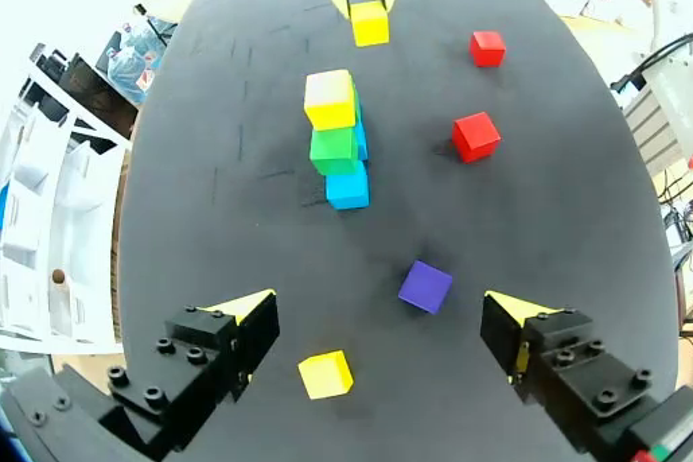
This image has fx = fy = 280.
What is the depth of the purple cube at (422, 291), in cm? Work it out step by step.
Actual span ≈ 3.0 cm
Opposite edges: (416, 306), (434, 268)
Span in pixels = √((434 - 416)² + (306 - 268)²) = 42 px
Depth = focal length · actual span / span in pixels = 280 · 3.0 / 42 = 20.0 cm
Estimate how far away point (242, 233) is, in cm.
24.6
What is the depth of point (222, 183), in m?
0.266
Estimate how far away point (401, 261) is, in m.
0.226
